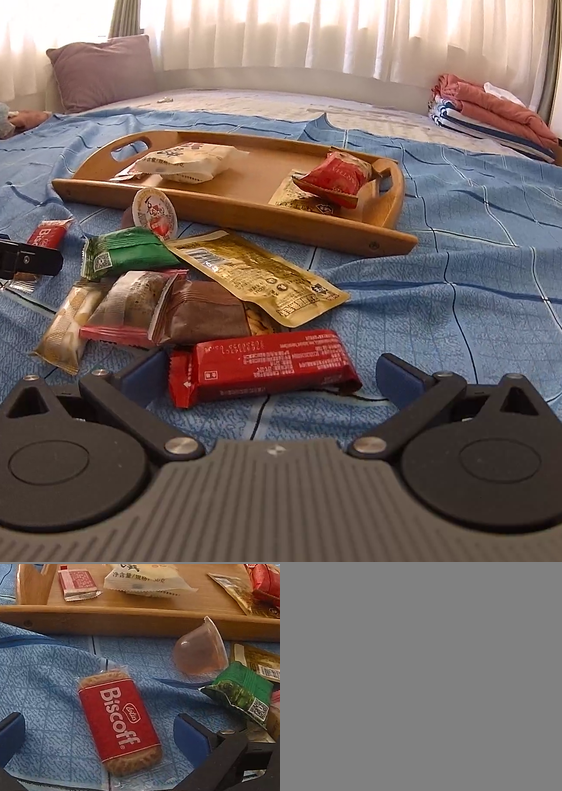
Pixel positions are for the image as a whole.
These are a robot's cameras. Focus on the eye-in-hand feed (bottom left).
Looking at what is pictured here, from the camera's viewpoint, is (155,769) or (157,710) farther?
(157,710)

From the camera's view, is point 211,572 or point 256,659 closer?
point 256,659

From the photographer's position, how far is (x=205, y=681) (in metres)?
0.213

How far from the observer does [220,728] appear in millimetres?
178

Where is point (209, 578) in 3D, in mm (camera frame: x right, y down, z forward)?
(99, -134, 362)

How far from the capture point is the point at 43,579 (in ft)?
0.880

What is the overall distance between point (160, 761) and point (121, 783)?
27 mm

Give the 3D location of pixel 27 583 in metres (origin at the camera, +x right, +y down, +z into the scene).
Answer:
(-0.102, -0.086, 0.233)

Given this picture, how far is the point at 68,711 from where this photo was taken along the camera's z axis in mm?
167

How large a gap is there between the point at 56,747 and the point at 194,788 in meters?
0.101

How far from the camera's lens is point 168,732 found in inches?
6.71

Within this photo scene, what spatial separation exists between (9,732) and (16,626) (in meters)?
0.126

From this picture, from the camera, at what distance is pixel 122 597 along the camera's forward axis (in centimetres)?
27.9

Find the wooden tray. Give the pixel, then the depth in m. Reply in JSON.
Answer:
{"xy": [141, 623], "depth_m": 0.232}

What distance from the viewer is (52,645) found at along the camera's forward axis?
0.186m

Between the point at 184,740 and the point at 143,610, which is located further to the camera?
the point at 143,610

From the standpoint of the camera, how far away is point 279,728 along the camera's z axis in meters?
0.169

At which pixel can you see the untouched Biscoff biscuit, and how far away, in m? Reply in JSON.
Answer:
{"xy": [119, 720], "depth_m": 0.156}

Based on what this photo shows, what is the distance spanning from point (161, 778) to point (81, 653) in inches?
3.75
